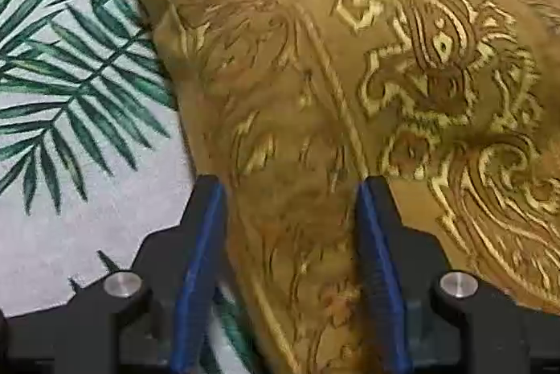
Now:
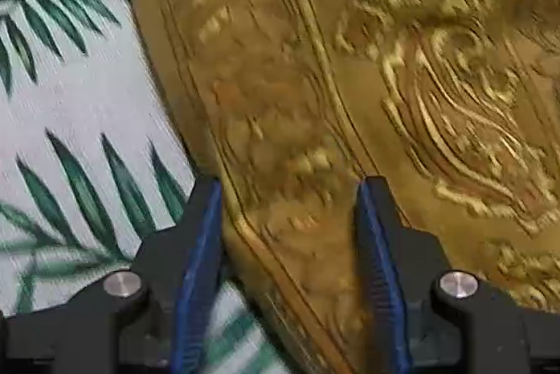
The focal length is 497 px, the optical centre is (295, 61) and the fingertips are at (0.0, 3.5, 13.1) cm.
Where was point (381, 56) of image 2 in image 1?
[428, 178]
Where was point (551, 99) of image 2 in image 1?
out of view
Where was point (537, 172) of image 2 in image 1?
out of view
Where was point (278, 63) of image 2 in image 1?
[324, 195]
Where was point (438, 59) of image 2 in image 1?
[482, 179]
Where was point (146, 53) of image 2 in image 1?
[193, 168]
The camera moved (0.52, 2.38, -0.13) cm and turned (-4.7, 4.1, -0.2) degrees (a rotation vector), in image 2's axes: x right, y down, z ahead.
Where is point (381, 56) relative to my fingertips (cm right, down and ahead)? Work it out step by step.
In image 1: (428, 178)
Lens distortion: small
Corrected for the turn = (428, 178) rotated by (4.7, -4.1, 0.2) degrees = (388, 135)
Parallax in y = 135 - 56 = 79 px
Pixels from centre = 135 - 61 = 74 px
Depth = (focal length * move down - pixels from centre * move ahead) / parallax = (497 * 2.38 - 74 * (-0.13)) / 79 = (1182.86 - (-9.62)) / 79 = 1192.48 / 79 = 15.1 cm
Right of the camera = (x - centre x) * depth / focal length = (381 - 295) * 15.1 / 497 = 2.6 cm
Down from the camera = (y - centre y) * depth / focal length = (56 - 61) * 15.1 / 497 = -0.2 cm
From the fingertips = (right, down, depth) - fingertips = (2.6, -0.2, 15.1) - (0.0, 3.5, 13.1) = (2.6, -3.7, 2.0) cm
Between the fingers? no
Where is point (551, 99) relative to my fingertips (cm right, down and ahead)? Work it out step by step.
In image 1: out of view, so can't triangulate
Estimated depth: about 15.8 cm
Right of the camera: about 9.0 cm
Down from the camera: about 1.3 cm
From the fingertips = (right, down, depth) - fingertips = (9.0, 1.3, 15.8) - (0.0, 3.5, 13.1) = (9.0, -2.2, 2.7) cm
Between the fingers? no
